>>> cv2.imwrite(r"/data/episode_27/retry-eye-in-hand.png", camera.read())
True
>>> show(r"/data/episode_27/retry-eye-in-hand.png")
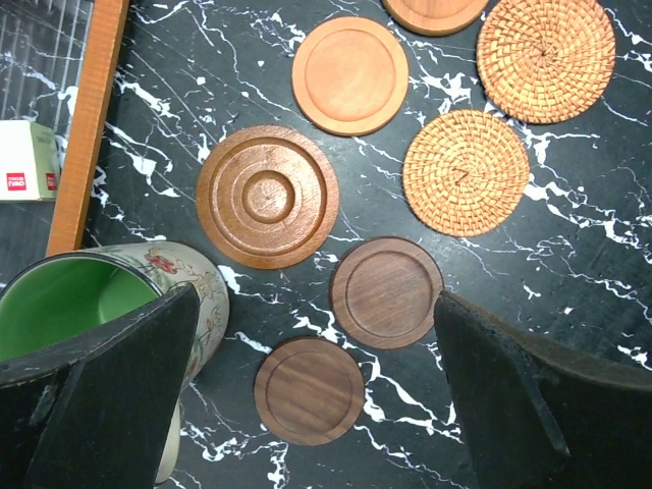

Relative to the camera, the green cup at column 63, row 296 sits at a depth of 9.6 in.
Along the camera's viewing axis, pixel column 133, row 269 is 7.8 in out.
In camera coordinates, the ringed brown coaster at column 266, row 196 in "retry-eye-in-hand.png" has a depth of 12.2 in.
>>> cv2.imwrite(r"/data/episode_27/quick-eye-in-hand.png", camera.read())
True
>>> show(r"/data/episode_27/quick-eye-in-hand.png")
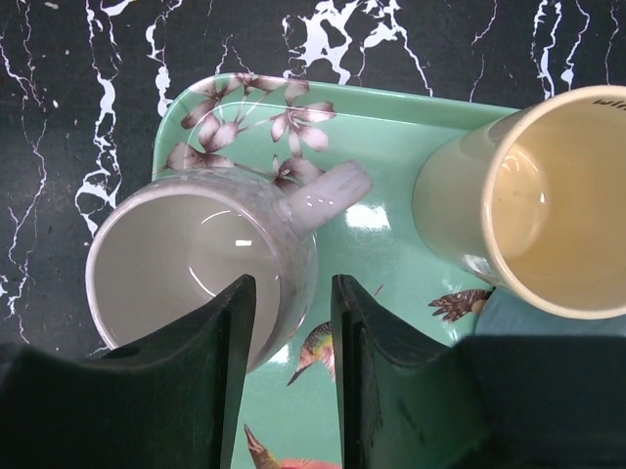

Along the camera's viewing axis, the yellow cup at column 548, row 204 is 8.4 in out.
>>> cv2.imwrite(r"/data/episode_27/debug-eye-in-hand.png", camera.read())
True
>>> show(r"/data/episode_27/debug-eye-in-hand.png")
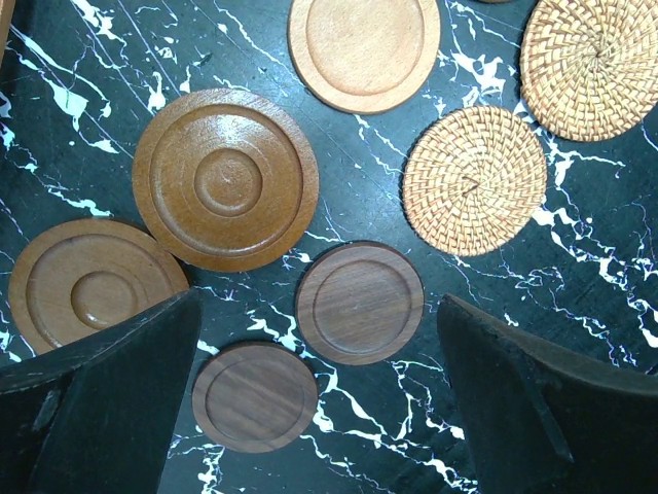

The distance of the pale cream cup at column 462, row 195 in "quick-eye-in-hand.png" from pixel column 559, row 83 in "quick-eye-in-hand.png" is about 5.2 in.
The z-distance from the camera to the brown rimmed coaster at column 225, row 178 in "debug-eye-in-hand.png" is 9.6 in.
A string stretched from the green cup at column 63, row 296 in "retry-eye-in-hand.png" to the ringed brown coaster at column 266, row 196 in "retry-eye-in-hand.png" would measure 5.9 in.
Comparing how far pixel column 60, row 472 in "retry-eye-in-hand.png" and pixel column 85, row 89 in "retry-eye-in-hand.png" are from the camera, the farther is pixel column 85, row 89 in "retry-eye-in-hand.png".
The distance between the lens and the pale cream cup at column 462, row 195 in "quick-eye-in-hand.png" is 5.9 in.
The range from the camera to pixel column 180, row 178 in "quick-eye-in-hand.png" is 5.7 in.
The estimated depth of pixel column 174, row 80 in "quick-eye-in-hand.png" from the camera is 8.7 in.
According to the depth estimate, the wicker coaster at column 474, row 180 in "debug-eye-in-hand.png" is 10.3 in from the camera.
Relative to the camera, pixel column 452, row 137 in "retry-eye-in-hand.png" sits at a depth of 12.1 in.
